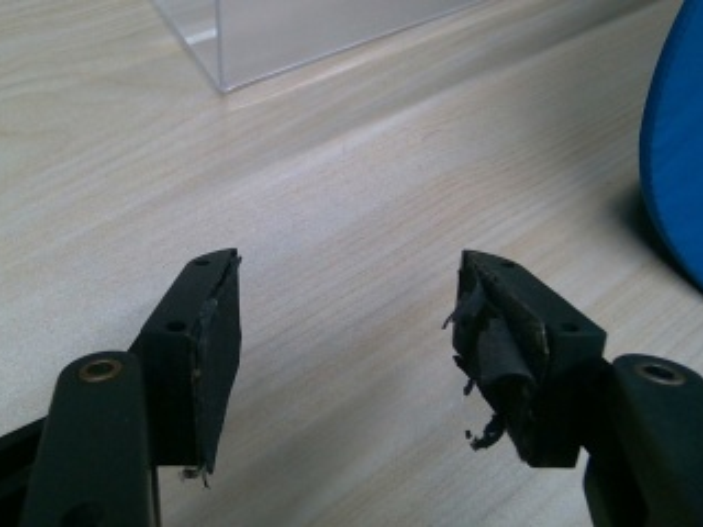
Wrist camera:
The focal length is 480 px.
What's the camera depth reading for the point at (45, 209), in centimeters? 13 centimeters
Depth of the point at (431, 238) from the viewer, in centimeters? 15 centimeters
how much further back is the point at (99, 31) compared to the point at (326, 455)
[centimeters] 5 centimeters
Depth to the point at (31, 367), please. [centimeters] 11 centimeters
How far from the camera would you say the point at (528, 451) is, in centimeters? 8 centimeters
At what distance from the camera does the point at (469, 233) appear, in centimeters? 15 centimeters
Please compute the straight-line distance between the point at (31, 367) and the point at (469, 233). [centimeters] 13 centimeters
